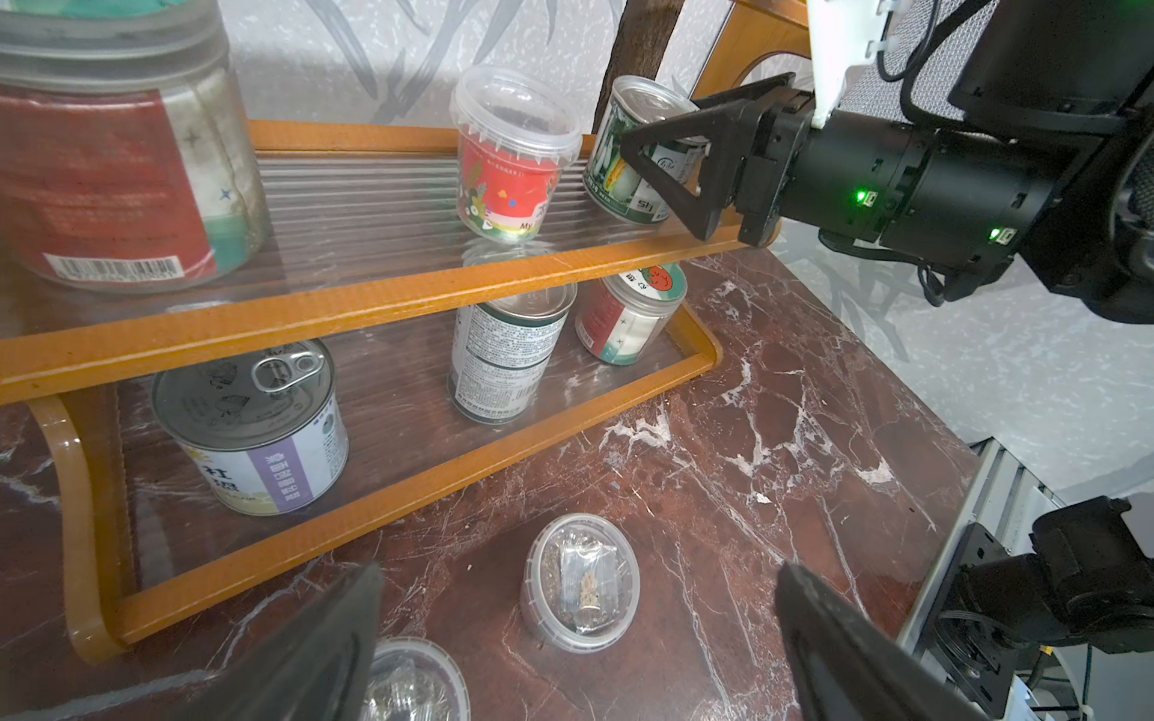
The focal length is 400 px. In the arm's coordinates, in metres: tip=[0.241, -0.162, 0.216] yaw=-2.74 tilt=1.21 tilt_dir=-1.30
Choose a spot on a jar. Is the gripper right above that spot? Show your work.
Jar: at (134, 208)
Where the gripper would land: (462, 676)
Offset right in the image: about -0.150 m
Offset up in the image: about 0.100 m
Image right, in the arm's axes = (cos(yaw), sin(yaw)) = (cos(-2.74), sin(-2.74)) = (-0.920, -0.391)
Image up, in the arm's axes = (-sin(yaw), cos(yaw)) = (0.391, -0.920)
Move = offset right * image right + offset up * image up = -0.150 * (-0.920, -0.391) + 0.100 * (0.391, -0.920) = (0.177, -0.033) m
Target = tip + move = (0.241, -0.162) + (0.177, -0.033) = (0.418, -0.195) m
Distance to move = sqrt(0.177^2 + (-0.033)^2) = 0.180 m
Lined up (within 0.02 m)? 0.180 >= 0.02, so no
